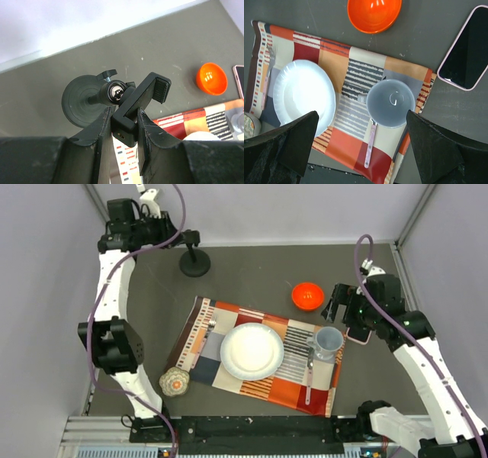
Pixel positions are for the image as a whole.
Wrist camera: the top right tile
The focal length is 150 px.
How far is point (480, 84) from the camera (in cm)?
29.3
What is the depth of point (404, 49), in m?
0.337
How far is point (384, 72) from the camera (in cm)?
34.7
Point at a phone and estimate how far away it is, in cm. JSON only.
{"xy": [467, 58], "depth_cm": 28.8}
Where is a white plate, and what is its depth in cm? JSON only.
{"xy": [304, 95], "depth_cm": 42.5}
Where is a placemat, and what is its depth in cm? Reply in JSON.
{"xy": [346, 148], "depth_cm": 40.3}
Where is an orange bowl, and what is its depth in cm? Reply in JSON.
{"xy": [374, 13], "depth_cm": 32.5}
